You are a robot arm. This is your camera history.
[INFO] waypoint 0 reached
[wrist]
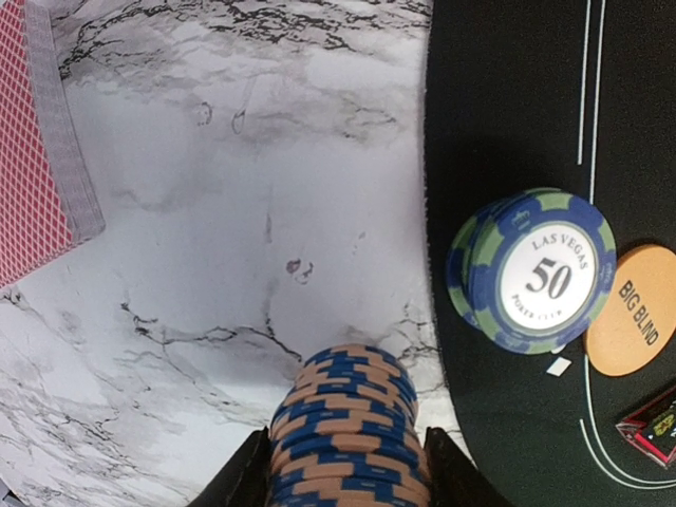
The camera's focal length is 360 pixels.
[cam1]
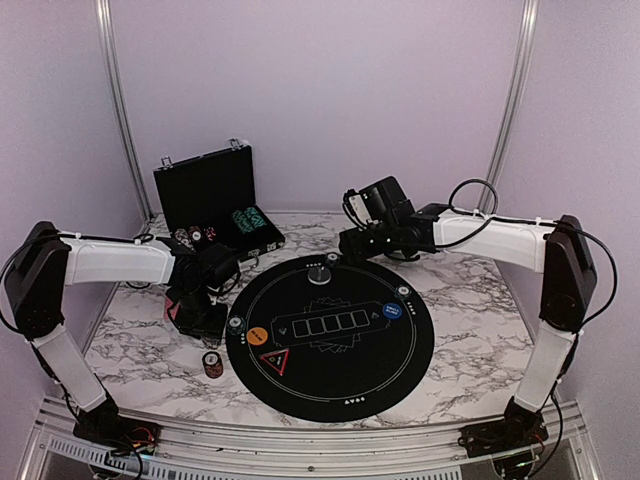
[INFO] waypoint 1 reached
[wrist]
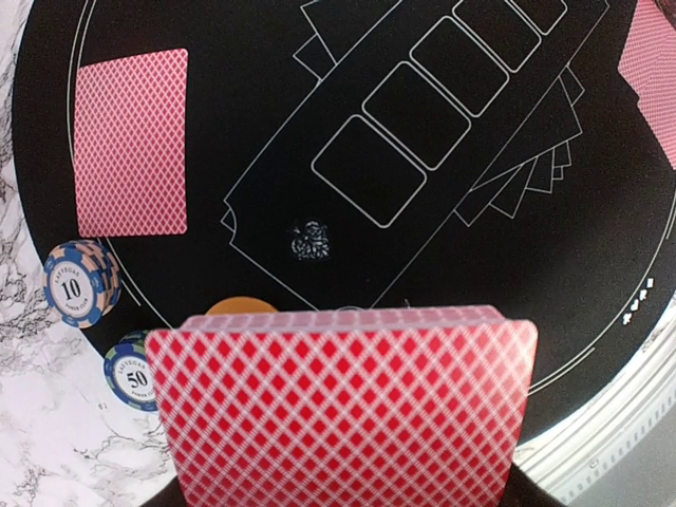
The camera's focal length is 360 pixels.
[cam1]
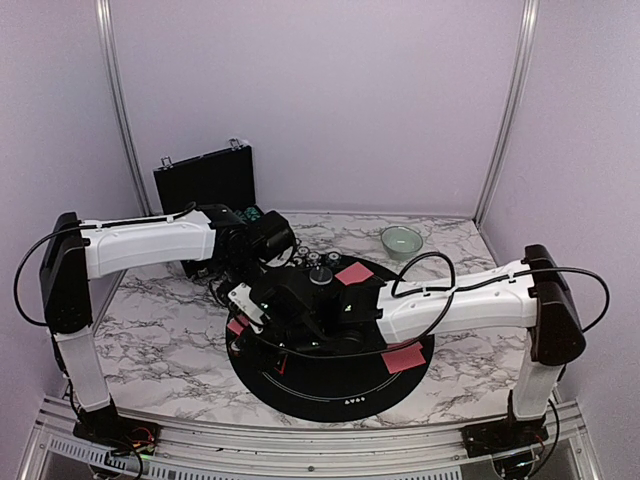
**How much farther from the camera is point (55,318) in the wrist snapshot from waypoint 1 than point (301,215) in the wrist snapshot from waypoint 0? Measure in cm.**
6.6

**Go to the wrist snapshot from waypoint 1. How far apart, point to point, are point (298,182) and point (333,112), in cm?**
3.5

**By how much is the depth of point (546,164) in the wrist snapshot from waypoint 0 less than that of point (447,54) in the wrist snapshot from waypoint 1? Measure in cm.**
6.3

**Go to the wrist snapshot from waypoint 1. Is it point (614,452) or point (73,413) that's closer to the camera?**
point (73,413)

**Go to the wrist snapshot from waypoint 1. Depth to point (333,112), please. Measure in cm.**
15.0

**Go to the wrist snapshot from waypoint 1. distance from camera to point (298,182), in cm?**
15.6

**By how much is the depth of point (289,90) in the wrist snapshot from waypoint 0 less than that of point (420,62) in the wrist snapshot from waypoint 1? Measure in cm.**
6.3

